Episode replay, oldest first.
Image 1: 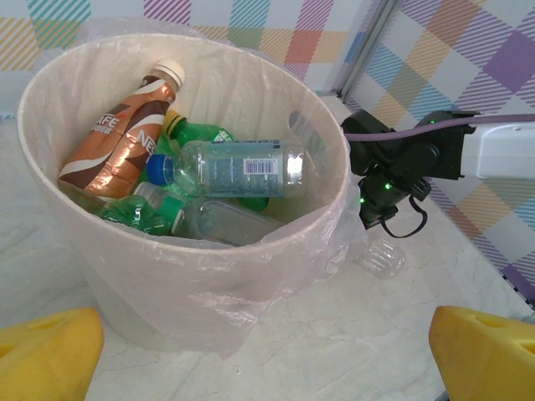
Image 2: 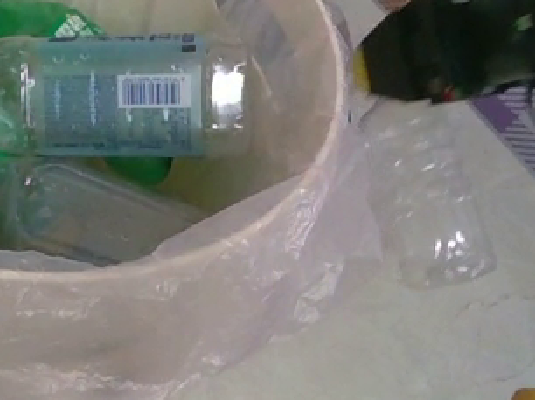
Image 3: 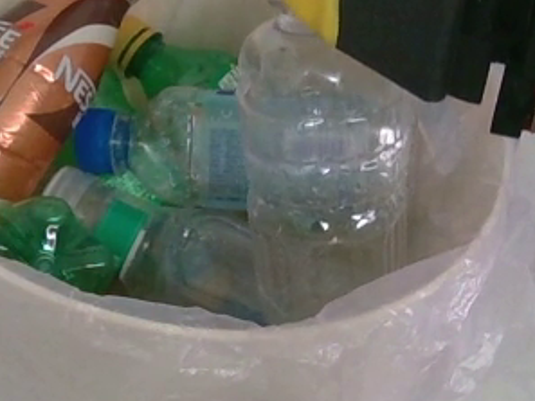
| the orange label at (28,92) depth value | 11.9 inches. |
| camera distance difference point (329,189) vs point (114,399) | 3.6 inches. |
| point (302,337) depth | 7.8 inches. |
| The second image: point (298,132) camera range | 11.6 inches. |
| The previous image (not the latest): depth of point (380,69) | 18.0 inches. |
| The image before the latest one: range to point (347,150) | 10.7 inches. |
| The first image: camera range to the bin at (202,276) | 7.6 inches. |
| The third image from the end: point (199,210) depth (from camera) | 12.9 inches. |
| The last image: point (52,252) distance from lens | 10.9 inches. |
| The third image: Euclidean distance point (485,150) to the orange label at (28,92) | 7.6 inches. |
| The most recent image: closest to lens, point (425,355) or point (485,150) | Point (425,355). |
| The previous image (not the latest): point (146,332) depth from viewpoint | 7.7 inches. |
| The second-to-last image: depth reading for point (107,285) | 7.3 inches. |
